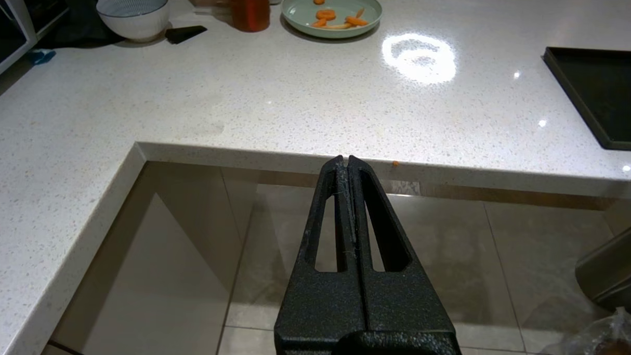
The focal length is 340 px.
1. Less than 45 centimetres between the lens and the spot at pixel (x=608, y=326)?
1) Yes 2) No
2
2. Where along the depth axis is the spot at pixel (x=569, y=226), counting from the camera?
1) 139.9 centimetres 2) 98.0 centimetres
1
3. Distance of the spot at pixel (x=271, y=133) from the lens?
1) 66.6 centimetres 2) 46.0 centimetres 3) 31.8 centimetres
2
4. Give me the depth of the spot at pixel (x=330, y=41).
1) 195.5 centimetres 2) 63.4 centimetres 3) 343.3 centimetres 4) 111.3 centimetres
2
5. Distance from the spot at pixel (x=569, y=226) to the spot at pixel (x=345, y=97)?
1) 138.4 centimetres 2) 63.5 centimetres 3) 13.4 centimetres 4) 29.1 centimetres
1
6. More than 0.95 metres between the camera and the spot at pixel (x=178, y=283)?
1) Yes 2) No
2
